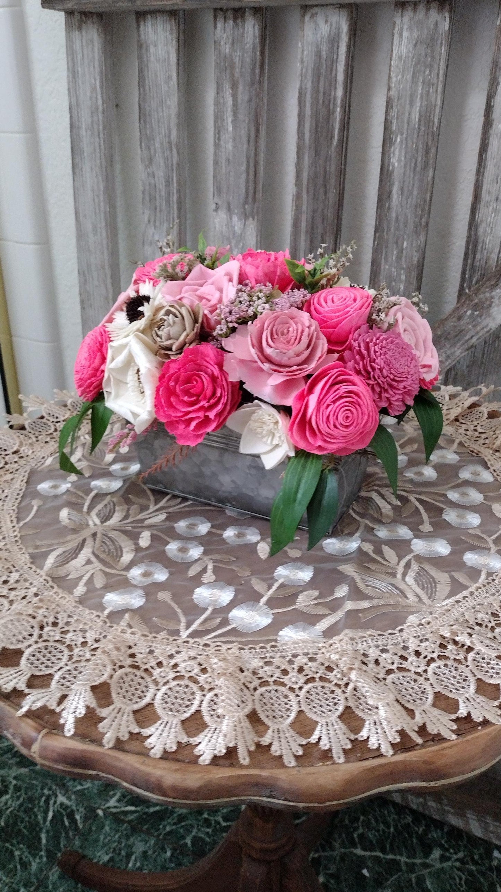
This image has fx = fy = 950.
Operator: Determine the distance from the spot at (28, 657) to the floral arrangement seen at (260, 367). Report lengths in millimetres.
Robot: Around 311 mm.
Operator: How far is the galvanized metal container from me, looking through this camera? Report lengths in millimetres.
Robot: The galvanized metal container sits about 921 mm away.
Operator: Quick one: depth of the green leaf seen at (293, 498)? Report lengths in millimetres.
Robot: It's roughly 820 mm from the lens.
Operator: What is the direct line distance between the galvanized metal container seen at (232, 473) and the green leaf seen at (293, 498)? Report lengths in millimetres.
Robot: Estimated: 117 mm.
